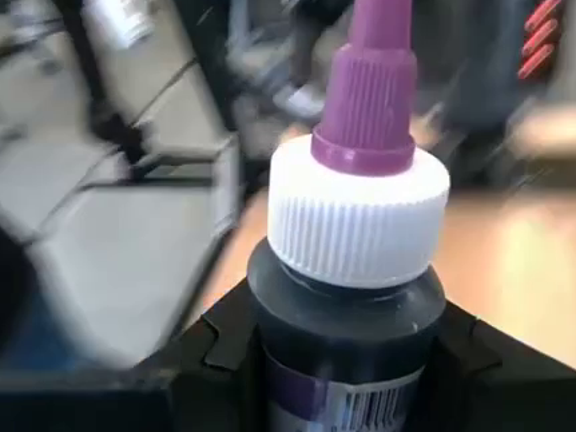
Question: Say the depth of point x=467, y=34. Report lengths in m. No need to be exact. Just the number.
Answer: 0.50

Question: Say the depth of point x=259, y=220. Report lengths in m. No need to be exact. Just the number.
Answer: 0.71

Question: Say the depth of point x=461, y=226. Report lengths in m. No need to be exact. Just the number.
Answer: 0.60

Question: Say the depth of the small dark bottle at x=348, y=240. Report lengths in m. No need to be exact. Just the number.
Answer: 0.06

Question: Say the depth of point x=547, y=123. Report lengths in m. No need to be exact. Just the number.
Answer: 0.71

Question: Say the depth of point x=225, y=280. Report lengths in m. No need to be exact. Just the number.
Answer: 0.64

